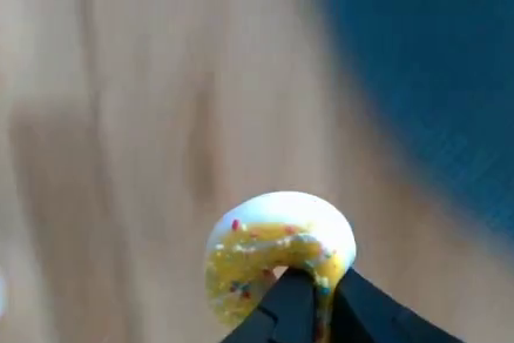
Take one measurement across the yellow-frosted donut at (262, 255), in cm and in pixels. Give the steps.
Real size ≈ 3.6 cm
Opposite edges: (208, 244), (340, 280)
Apparent size = sqrt((340 - 208)^2 + (280 - 244)^2) = 137 px
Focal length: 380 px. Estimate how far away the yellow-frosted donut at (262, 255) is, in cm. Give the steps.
Distance = focal length * real size / apparent size = 380 * 3.6 / 137 = 10.0 cm
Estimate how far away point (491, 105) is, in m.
0.14
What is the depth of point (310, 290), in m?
0.08
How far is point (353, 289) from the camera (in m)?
0.08
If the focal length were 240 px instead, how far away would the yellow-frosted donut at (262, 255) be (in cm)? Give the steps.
Distance = focal length * real size / apparent size = 240 * 3.6 / 137 = 6.3 cm
